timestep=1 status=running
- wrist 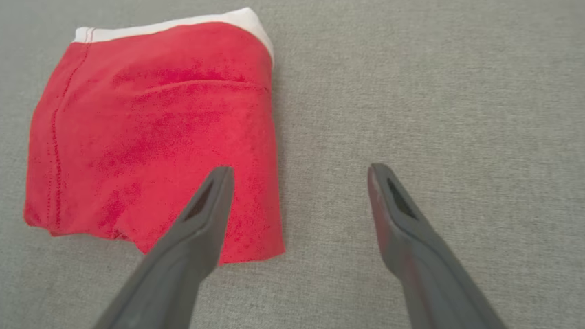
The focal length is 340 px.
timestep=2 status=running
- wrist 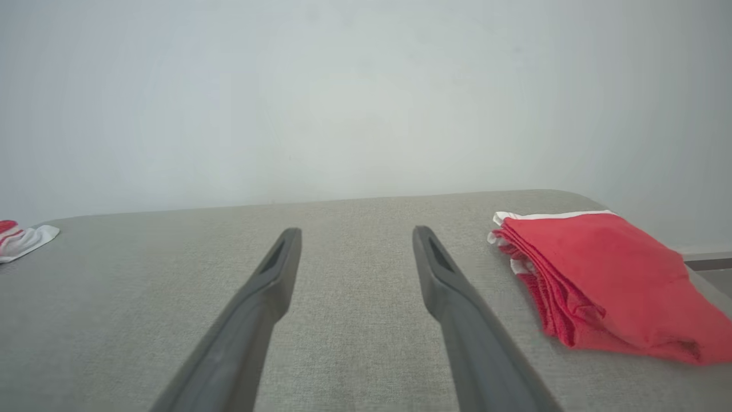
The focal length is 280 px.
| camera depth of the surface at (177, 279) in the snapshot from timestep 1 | 7.2cm. |
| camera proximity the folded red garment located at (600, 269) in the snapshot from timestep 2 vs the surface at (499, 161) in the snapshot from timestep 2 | The folded red garment located at (600, 269) in the snapshot from timestep 2. |
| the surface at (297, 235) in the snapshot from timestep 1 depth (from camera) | 20.5cm. |
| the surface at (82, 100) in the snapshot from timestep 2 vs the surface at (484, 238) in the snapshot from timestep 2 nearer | The surface at (484, 238) in the snapshot from timestep 2. |
